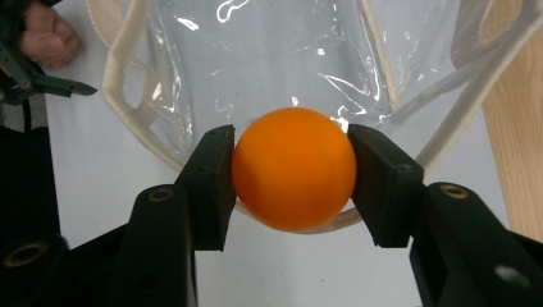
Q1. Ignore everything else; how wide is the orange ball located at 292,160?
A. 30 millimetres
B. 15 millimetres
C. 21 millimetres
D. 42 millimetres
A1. D

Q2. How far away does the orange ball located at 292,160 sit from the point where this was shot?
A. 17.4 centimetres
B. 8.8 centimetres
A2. B

